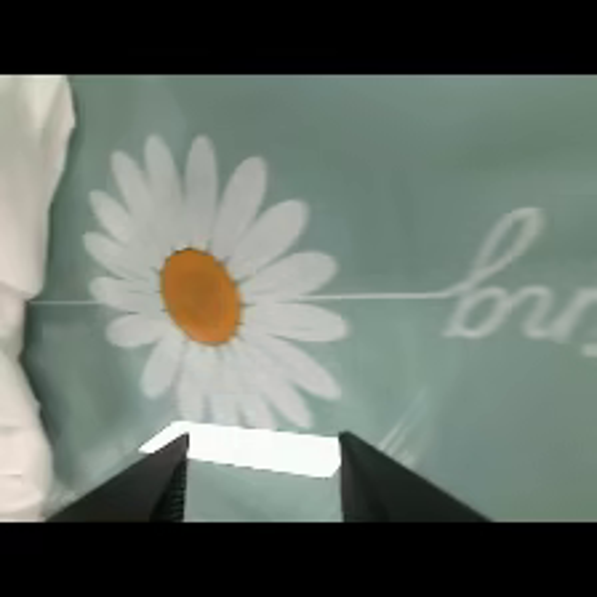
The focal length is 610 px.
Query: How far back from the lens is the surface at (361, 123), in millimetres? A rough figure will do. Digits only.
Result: 176
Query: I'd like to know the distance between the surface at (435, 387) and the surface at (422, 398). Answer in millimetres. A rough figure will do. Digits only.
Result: 6
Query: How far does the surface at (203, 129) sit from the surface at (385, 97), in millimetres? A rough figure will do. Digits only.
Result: 65
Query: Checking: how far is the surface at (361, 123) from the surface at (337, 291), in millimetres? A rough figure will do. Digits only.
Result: 53
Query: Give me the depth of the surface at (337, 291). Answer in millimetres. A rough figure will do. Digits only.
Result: 201
